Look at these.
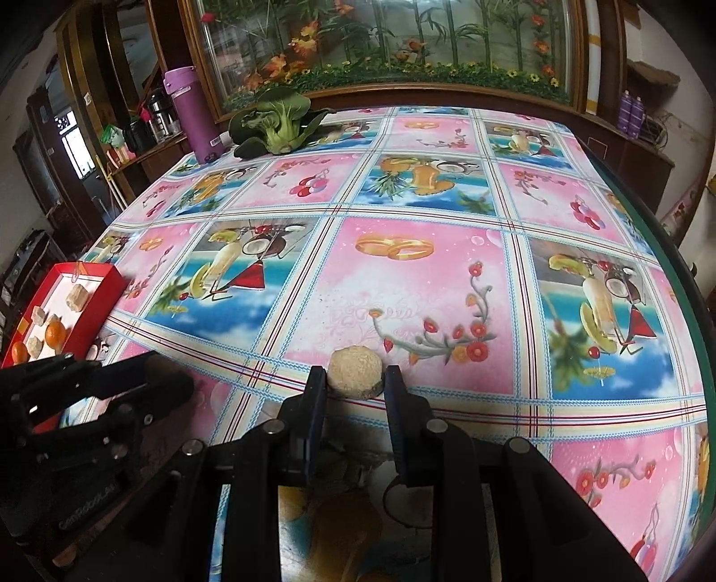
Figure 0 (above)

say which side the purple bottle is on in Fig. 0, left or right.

left

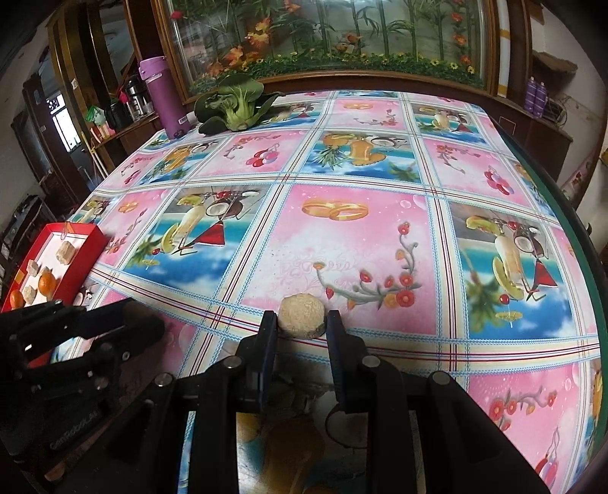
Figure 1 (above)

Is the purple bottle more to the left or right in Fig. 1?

left

